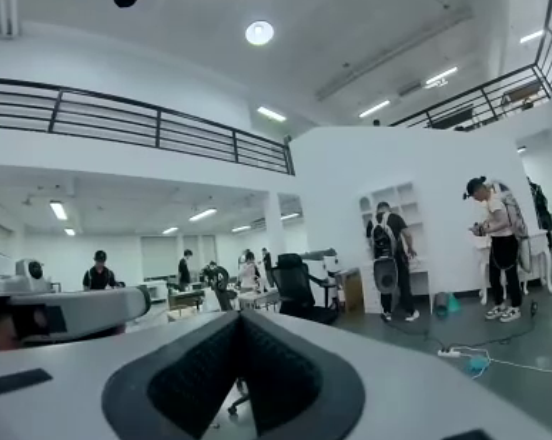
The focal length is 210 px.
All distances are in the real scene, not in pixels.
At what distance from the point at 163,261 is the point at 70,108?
616.6 centimetres

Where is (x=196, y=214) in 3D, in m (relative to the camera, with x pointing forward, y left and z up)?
(4.993, 1.946, 0.127)

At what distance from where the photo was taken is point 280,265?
2.658 metres

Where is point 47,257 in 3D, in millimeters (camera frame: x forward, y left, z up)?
(4309, 6784, -1294)

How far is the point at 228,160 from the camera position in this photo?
146.18 inches

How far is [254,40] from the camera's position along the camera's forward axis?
3.166 m

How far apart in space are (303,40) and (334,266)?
17.104ft

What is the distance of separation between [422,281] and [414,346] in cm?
152.8

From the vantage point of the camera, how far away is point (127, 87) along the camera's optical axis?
2.728 meters

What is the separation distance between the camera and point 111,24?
7.864ft

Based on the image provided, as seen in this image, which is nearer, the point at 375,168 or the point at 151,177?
the point at 151,177

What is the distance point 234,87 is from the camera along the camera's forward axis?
431.6cm

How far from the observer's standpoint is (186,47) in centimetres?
359.0

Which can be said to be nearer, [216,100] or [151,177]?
[151,177]

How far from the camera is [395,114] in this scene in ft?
23.936

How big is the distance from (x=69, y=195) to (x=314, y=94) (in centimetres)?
711.6

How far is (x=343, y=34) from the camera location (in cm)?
421.3

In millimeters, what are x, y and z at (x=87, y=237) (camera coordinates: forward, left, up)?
(5326, 5988, -663)

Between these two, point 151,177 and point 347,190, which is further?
point 347,190

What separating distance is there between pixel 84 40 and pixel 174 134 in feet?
8.738

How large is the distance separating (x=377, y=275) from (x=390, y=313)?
2.085 ft
